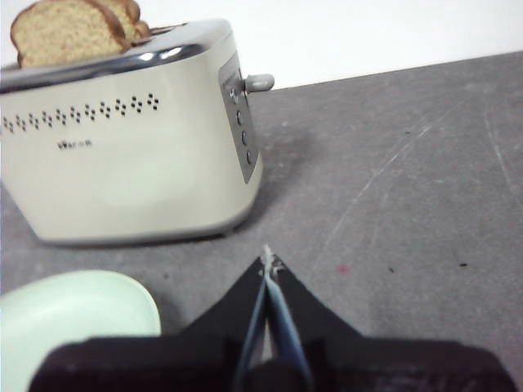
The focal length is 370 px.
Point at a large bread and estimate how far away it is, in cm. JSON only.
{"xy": [64, 33], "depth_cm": 31.7}
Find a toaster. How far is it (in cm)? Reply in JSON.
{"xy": [122, 139], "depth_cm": 30.0}
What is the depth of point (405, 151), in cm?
44.1
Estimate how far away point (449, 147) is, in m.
0.428
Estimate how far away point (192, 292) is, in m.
0.310
